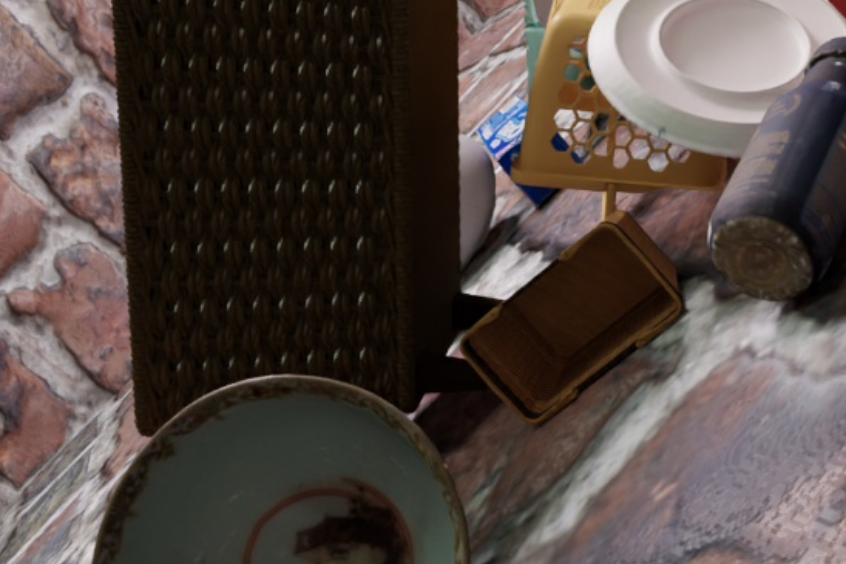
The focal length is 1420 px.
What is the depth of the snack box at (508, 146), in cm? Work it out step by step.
Edges: (487, 118), (557, 193)
Actual span ~ 9.2 cm
Apparent span = sqrt((557 - 487)**2 + (193 - 118)**2) = 103 px
Depth = focal length * actual span / apparent span = 1420 * 9.2 / 103 = 126.8 cm
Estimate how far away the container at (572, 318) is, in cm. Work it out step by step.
Edges: (490, 390), (662, 252)
Actual span ~ 11.7 cm
Apparent span = sqrt((662 - 490)**2 + (390 - 252)**2) = 221 px
Depth = focal length * actual span / apparent span = 1420 * 11.7 / 221 = 75.2 cm
